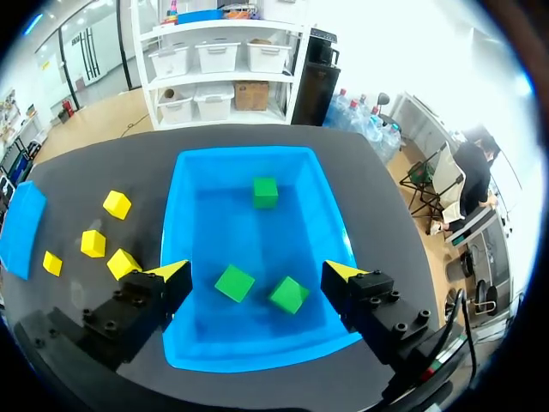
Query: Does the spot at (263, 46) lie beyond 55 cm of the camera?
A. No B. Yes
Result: B.
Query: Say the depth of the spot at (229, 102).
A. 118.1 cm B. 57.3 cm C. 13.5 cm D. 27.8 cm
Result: A.
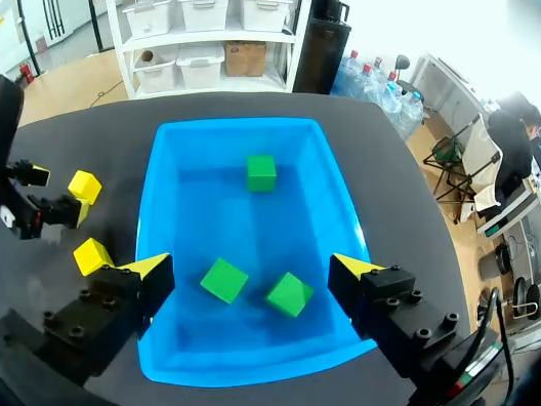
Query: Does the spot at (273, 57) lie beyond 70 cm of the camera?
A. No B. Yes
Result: B.
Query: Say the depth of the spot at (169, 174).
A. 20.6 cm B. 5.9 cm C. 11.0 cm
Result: A.
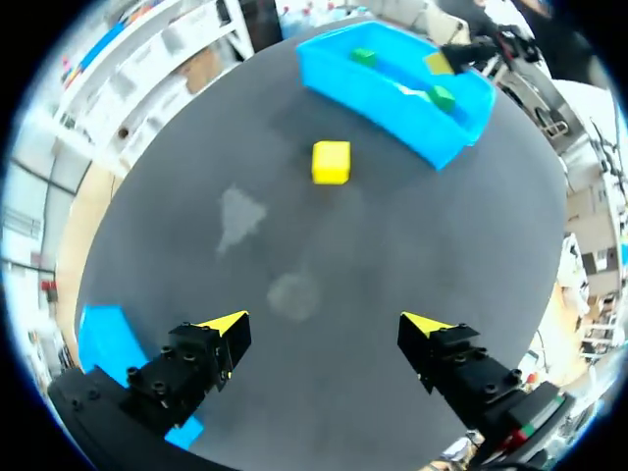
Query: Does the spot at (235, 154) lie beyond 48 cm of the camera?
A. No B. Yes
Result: A.
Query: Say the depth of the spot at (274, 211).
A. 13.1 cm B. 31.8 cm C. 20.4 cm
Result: C.
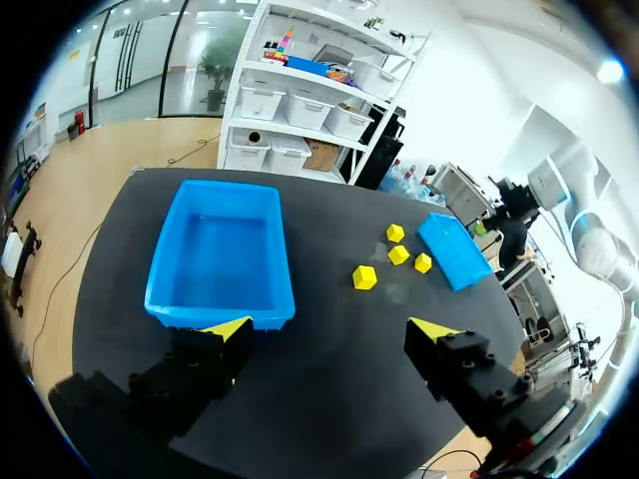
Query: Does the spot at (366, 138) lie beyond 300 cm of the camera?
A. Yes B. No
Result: B.
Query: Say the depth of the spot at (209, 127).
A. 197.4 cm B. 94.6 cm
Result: A.
